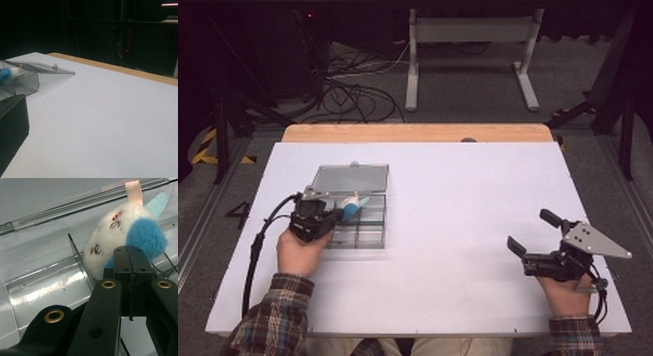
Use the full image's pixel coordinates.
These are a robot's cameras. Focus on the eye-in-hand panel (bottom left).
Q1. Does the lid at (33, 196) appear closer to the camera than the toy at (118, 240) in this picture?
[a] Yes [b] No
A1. b

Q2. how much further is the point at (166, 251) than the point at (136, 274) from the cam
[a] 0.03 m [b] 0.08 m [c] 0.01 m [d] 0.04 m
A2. b

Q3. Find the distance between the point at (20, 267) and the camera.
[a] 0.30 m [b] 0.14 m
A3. b

